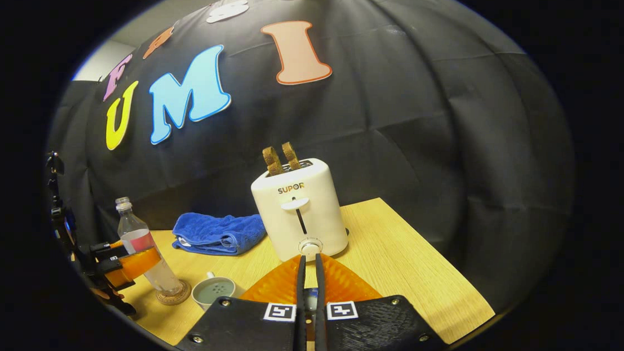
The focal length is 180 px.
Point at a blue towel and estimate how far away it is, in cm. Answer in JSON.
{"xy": [209, 236], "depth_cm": 37.4}
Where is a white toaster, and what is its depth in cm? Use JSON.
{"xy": [293, 194], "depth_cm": 23.1}
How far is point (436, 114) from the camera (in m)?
0.317
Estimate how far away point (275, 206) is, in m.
0.235
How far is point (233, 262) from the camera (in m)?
0.287
